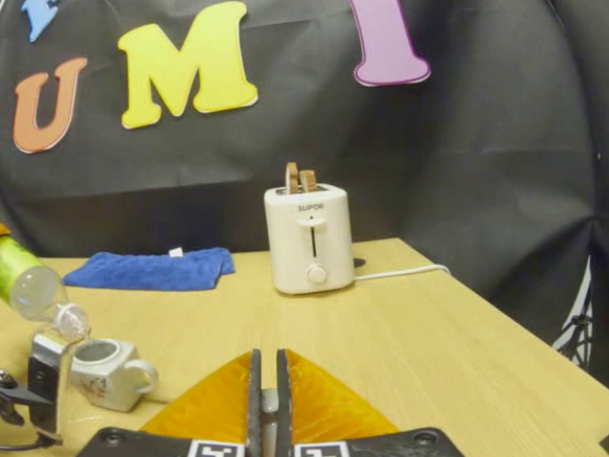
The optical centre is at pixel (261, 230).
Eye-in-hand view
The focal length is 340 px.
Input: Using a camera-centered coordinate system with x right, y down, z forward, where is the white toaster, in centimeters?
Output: (5.7, -2.5, 47.9)
